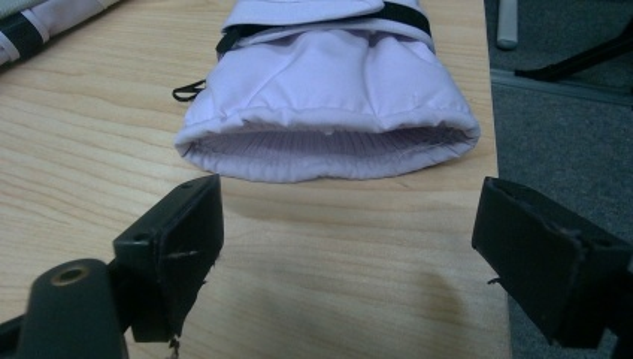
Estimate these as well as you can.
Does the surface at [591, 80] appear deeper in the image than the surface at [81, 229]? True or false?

true

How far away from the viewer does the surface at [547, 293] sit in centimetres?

6.7

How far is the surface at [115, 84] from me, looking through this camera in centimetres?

18.2

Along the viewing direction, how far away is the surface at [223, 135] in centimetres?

13.3

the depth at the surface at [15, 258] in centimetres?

12.2

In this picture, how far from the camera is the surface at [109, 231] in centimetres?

12.7

